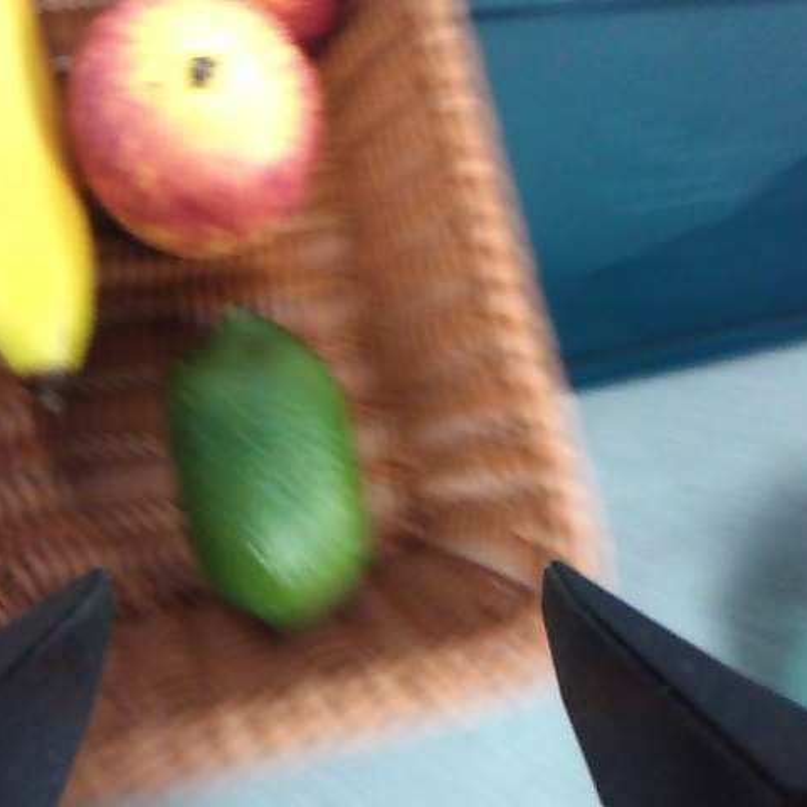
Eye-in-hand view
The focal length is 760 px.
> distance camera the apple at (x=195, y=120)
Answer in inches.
7.8
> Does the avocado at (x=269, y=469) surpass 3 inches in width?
No
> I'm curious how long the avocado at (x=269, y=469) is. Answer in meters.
0.089
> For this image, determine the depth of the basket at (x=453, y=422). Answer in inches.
9.4
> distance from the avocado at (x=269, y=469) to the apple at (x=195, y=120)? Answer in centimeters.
9.3
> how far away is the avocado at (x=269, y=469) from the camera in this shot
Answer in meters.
0.199
